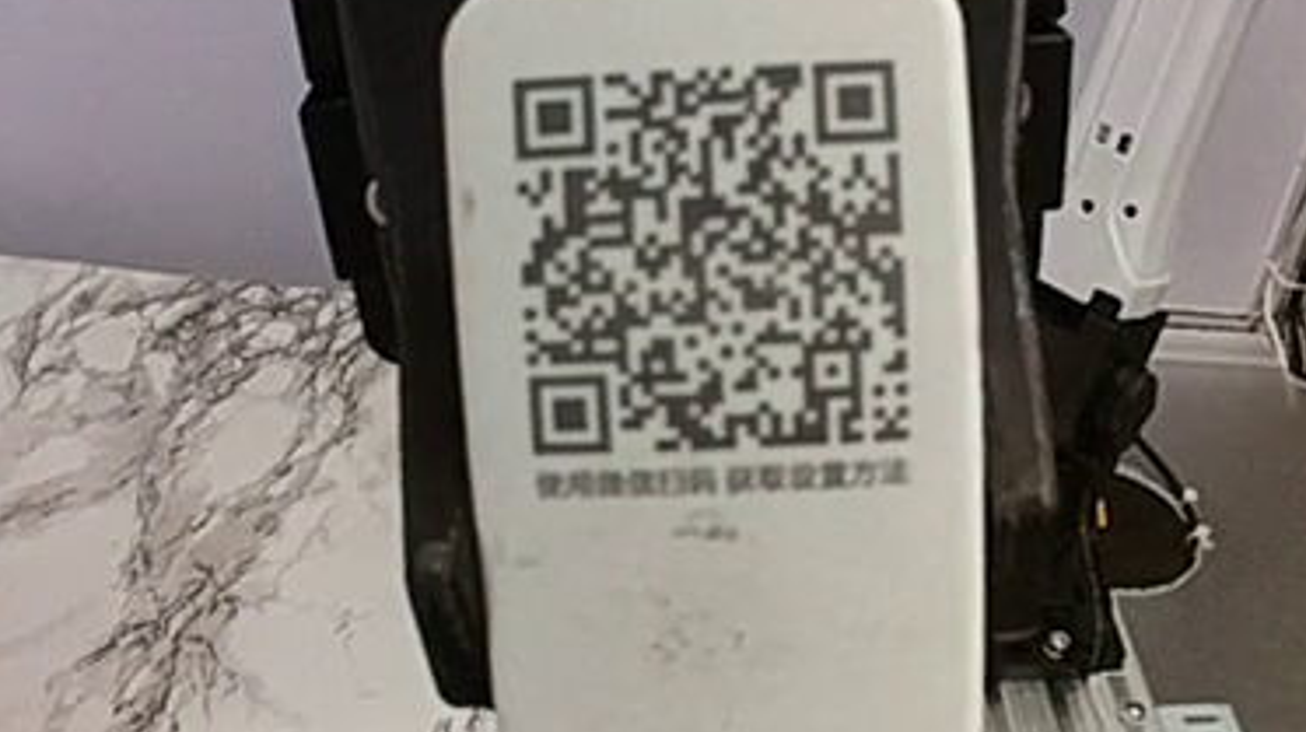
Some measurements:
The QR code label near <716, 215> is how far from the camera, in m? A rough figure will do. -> 0.08 m
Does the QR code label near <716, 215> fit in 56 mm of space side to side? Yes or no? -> yes
